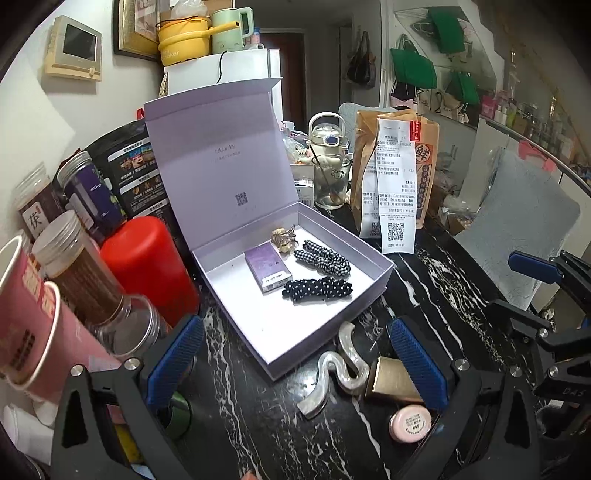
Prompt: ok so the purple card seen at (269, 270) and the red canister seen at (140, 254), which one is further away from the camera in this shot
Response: The purple card lies farther out.

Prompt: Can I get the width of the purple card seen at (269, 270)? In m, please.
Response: About 0.052 metres.

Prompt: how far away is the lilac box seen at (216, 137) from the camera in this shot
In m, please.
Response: Looks like 0.315 metres.

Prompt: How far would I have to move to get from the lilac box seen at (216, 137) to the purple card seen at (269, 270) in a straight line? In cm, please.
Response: Approximately 23.2 centimetres.

